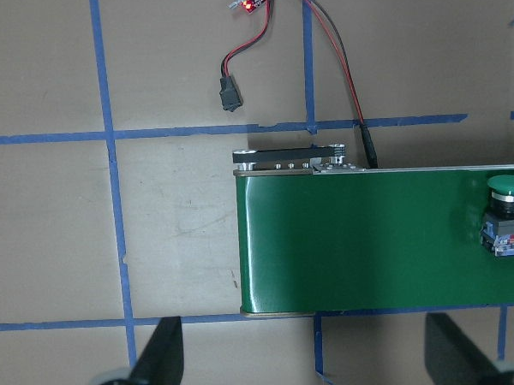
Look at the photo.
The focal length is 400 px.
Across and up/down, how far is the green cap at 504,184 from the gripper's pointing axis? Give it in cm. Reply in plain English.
The in-plane displacement from the gripper axis to the green cap at 504,184 amounts to 21.8 centimeters to the right and 2.8 centimeters up.
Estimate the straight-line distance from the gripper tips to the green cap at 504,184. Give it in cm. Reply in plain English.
Measured from the fingertips, the green cap at 504,184 is 32.5 centimeters away.
